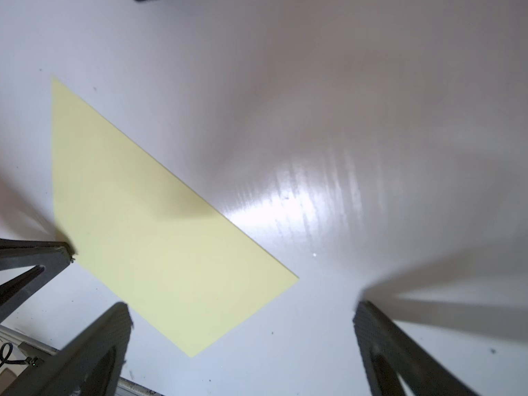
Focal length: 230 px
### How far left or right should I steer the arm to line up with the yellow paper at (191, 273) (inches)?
1.1 to the left

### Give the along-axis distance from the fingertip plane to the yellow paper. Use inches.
1.3

